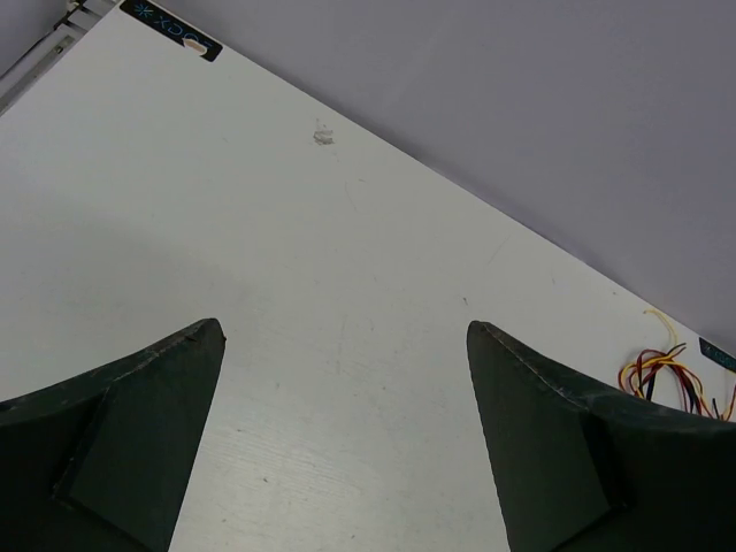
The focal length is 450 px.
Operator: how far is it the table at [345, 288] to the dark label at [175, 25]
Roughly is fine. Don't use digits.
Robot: three hundred sixty-seven millimetres
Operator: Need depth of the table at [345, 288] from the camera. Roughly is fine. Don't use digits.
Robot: four hundred ninety-three millimetres
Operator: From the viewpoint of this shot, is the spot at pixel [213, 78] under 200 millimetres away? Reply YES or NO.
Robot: NO
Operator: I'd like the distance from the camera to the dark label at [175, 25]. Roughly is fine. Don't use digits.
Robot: five hundred twenty-three millimetres
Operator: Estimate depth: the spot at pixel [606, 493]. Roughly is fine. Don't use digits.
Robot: sixty-six millimetres
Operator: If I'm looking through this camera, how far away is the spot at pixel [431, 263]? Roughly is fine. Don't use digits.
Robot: five hundred sixty-one millimetres
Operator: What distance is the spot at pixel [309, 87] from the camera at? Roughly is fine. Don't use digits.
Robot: five hundred seventy-five millimetres
